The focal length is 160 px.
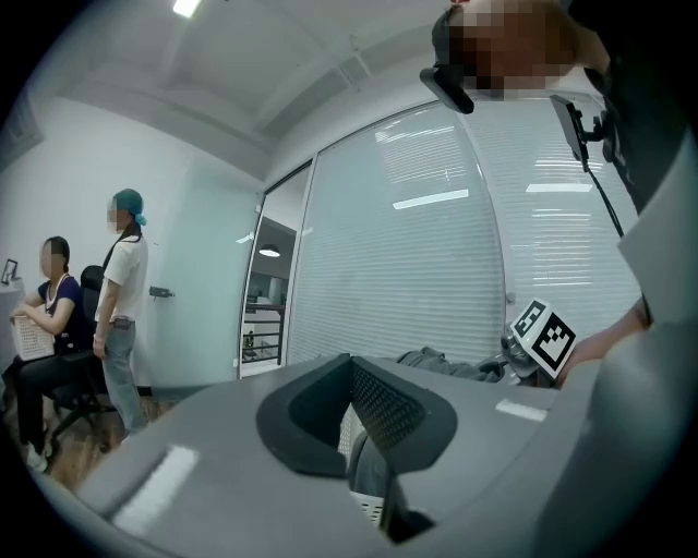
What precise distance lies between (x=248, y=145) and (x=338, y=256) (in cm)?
225.9

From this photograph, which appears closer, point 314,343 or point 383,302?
point 383,302

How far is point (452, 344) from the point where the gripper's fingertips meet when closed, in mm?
598

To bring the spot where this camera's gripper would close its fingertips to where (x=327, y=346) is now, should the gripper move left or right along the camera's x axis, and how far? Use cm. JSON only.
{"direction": "left", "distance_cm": 11.8}

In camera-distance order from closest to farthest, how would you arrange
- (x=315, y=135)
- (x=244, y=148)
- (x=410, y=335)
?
(x=410, y=335) < (x=315, y=135) < (x=244, y=148)

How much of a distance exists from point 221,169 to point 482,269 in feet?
8.117

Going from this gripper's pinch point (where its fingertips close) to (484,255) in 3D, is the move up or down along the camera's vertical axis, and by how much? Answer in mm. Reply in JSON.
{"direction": "up", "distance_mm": 132}

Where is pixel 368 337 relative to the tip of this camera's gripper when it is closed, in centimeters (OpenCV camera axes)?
(8.4, 22.8, 61.7)

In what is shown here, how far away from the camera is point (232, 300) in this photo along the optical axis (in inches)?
61.94

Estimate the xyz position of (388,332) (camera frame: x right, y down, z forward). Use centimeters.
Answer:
(17.6, 24.5, 67.7)

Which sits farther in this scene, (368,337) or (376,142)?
(376,142)

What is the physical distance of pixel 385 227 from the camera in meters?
0.784

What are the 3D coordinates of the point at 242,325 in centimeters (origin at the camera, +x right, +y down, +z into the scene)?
(-118.6, 55.4, 162.8)

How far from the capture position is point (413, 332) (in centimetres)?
61.8

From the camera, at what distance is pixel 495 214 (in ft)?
1.604

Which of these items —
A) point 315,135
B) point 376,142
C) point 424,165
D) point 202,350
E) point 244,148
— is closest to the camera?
point 424,165

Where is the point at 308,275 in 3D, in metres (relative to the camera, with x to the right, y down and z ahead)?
(-0.255, -0.007, 1.029)

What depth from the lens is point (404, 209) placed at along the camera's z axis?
0.743 m

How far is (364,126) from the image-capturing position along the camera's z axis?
3.310ft

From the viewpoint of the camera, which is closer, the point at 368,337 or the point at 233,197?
the point at 368,337

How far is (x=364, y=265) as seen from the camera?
81.0 cm

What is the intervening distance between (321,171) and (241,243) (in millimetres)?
1201

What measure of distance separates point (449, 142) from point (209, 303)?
229.7cm

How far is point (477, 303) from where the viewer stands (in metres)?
0.505

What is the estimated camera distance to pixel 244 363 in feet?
6.046

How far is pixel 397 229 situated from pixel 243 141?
2.459 meters

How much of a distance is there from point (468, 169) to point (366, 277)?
0.715m
